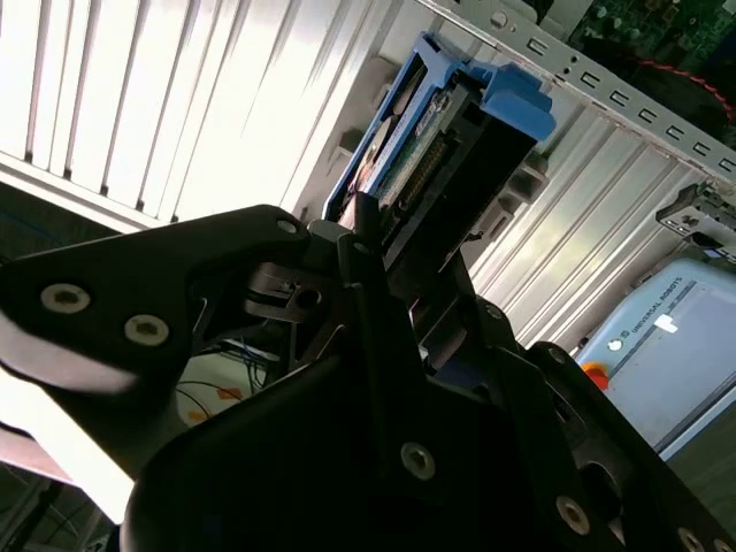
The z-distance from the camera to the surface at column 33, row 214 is 1436 millimeters.
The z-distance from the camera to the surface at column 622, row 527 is 88 millimeters.
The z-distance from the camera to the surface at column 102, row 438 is 63 millimeters.
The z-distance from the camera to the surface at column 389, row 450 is 66 millimeters.
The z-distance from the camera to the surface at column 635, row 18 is 376 millimeters.
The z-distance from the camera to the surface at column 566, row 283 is 532 millimeters.
